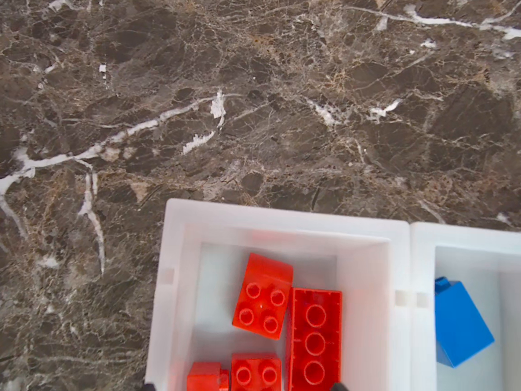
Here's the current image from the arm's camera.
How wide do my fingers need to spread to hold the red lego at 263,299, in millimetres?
The red lego at 263,299: about 31mm.
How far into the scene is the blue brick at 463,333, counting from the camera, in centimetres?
That's 18.5cm.
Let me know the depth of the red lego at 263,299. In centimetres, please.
About 20.1cm from the camera.
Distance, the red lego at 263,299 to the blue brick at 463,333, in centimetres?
I'd say 12.2cm.
